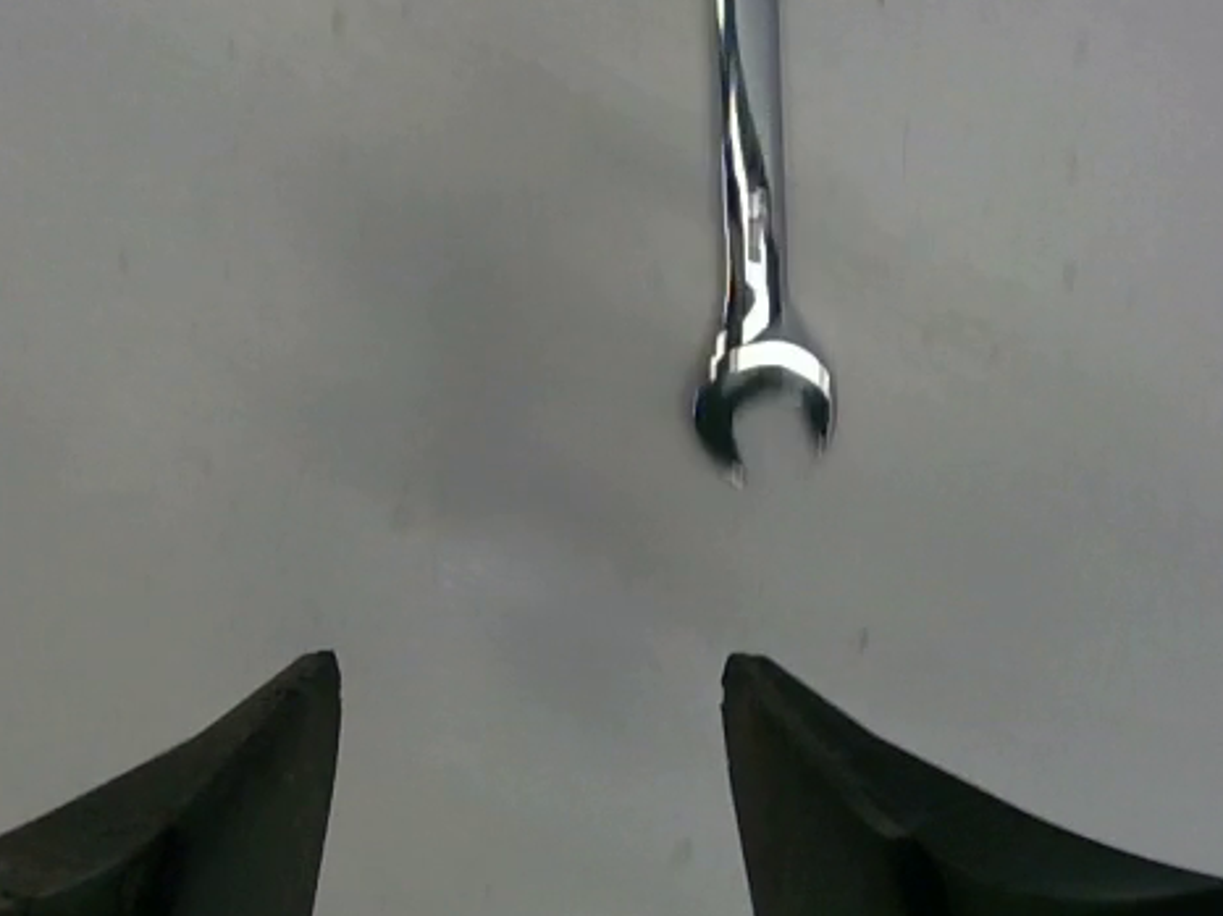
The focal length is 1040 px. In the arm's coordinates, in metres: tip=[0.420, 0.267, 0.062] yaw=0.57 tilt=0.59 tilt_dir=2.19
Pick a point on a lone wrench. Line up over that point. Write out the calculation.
Lone wrench: at (751, 198)
Where the gripper would land: (540, 540)
Gap right in the image ≈ 0.041 m
Gap up in the image ≈ 0.070 m
Image right, in the arm's axes = (cos(yaw), sin(yaw)) = (cos(0.57), sin(0.57)) = (0.842, 0.540)
Image up, in the arm's axes = (-sin(yaw), cos(yaw)) = (-0.540, 0.842)
Move = gap right * image right + gap up * image up = 0.041 * (0.842, 0.540) + 0.070 * (-0.540, 0.842) = (-0.003, 0.081) m
Target = tip + move = (0.420, 0.267) + (-0.003, 0.081) = (0.417, 0.348) m
Length of the move = sqrt((-0.003)^2 + 0.081^2) = 0.081 m
Lined up to begin with (within 0.02 m)? 0.081 >= 0.02, so no
